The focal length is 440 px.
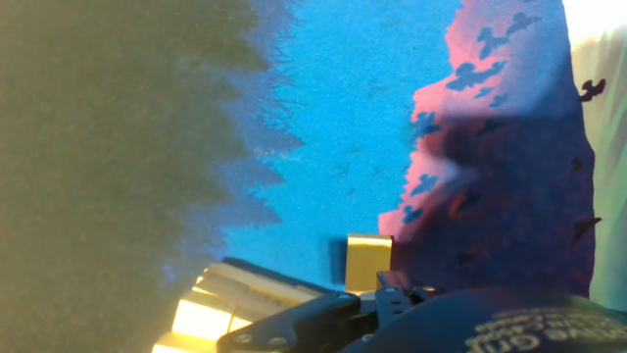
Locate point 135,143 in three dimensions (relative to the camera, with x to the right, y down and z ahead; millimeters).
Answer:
(-111, -21, 269)

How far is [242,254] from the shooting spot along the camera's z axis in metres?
0.271

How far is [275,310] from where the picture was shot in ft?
0.732

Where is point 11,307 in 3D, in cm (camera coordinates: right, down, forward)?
(-19.5, 8.2, 28.0)

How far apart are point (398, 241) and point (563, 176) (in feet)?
0.335

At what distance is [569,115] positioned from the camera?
0.836ft

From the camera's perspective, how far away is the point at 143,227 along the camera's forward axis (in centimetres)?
27.3

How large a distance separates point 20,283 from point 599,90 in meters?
0.367

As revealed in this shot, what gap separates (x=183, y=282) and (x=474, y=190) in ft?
0.604

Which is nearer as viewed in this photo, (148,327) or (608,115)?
(608,115)

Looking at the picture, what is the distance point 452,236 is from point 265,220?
0.112 metres

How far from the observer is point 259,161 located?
0.874 ft

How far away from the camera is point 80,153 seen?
0.271 metres

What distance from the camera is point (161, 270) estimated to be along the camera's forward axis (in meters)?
0.274

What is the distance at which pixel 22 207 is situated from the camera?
0.275 metres

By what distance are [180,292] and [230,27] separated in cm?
16.3

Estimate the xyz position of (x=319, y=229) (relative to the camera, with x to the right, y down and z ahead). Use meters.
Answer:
(0.000, 0.031, 0.267)

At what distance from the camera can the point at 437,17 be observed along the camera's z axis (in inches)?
10.05

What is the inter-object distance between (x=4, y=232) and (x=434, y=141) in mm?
270

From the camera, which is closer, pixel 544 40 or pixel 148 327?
pixel 544 40
